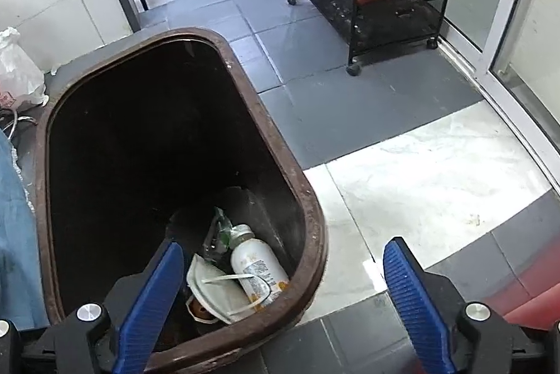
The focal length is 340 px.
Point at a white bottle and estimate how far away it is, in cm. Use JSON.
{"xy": [251, 255], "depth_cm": 44.6}
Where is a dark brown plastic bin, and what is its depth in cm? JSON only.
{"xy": [167, 122], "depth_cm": 40.9}
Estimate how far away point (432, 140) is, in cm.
85.6
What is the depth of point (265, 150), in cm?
26.6
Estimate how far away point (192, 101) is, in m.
0.39
